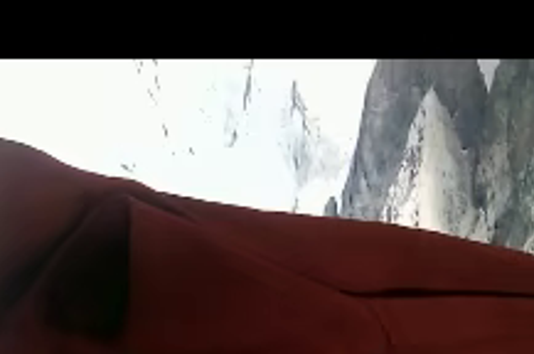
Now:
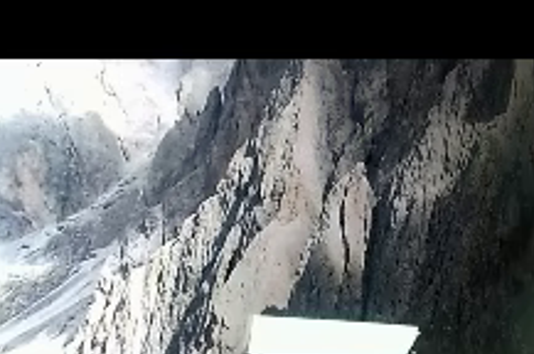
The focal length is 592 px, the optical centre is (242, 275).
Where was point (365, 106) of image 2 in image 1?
[487, 188]
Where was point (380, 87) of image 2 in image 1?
[500, 163]
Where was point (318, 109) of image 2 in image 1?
[439, 201]
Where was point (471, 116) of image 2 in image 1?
out of view
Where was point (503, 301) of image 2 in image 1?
out of view
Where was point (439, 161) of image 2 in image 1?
out of view
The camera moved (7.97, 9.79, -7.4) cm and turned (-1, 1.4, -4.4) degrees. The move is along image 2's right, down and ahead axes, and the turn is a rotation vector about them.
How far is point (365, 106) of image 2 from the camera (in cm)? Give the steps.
In image 1: (487, 188)
Lens distortion: small
Corrected for the turn = (487, 188) rotated by (1, -1.4, 4.4) degrees = (477, 197)
Shift in x = 477 - 365 = 112 px
Pixels from centre = 477 - 242 = 235 px
Depth = (focal length × move right - pixels from centre × move ahead) / shift = (592 × 7.97 - 235 × (-7.4)) / 112 = (4718.24 - (-1739)) / 112 = 6457.24 / 112 = 57.7 cm
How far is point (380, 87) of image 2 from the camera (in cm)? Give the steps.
In image 1: (500, 163)
Lens distortion: small
Corrected for the turn = (500, 163) rotated by (1, -1.4, 4.4) degrees = (492, 173)
Shift in x = 492 - 380 = 112 px
Pixels from centre = 492 - 242 = 250 px
Depth = (focal length × move right - pixels from centre × move ahead) / shift = (592 × 7.97 - 250 × (-7.4)) / 112 = (4718.24 - (-1850)) / 112 = 6568.24 / 112 = 58.6 cm
